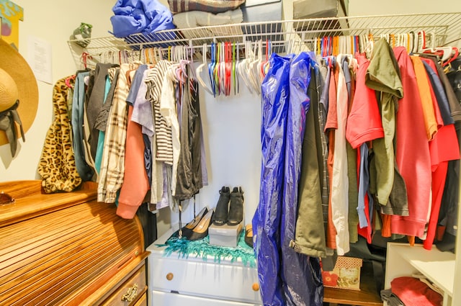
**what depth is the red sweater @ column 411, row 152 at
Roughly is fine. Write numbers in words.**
ninety-five centimetres

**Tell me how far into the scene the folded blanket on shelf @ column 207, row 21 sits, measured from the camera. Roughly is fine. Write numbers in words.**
one hundred twenty-eight centimetres

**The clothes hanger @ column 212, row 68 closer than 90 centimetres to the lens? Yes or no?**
no

